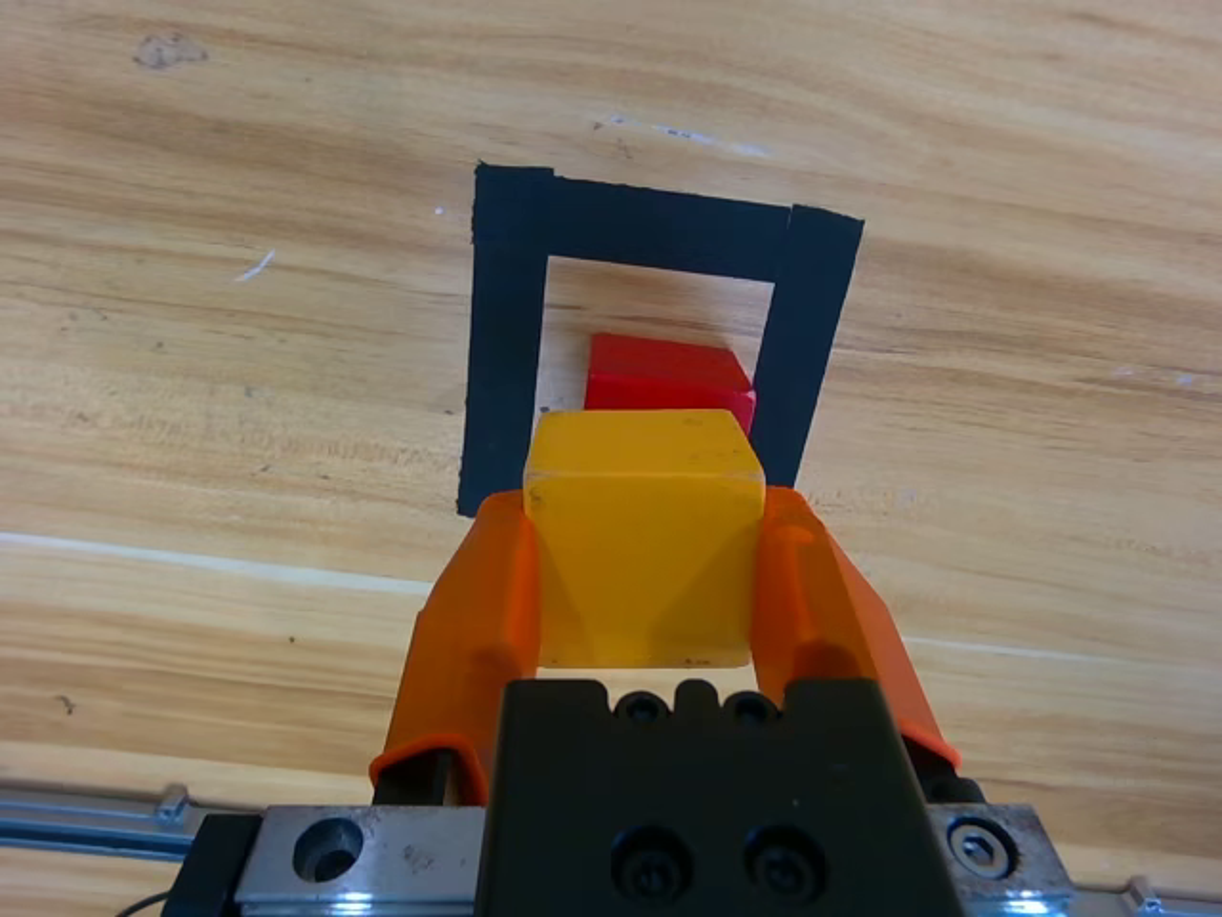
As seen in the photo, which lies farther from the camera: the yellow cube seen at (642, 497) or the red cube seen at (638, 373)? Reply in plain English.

Comparing the red cube seen at (638, 373) and the yellow cube seen at (642, 497), the more distant object is the red cube.

